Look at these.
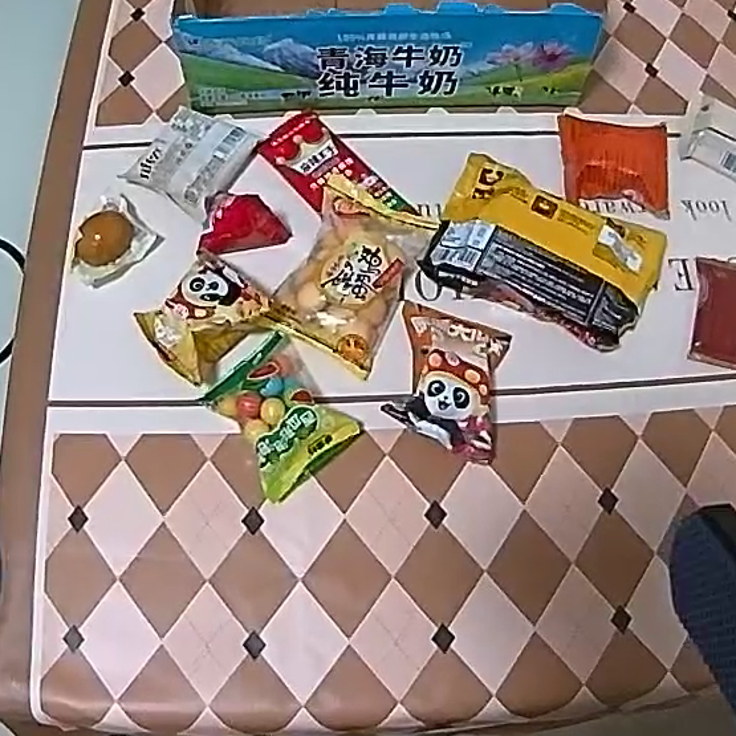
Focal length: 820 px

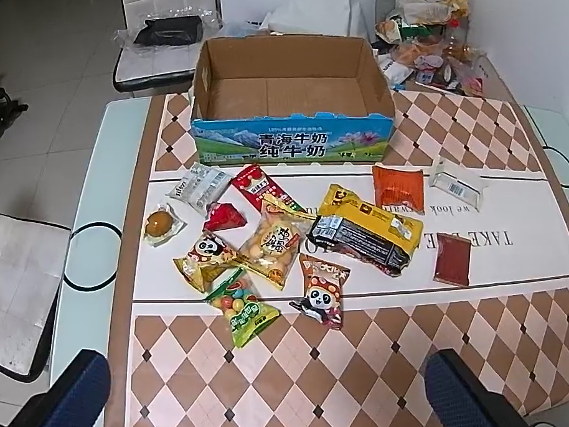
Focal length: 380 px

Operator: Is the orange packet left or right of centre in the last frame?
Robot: right
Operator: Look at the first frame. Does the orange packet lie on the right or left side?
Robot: right
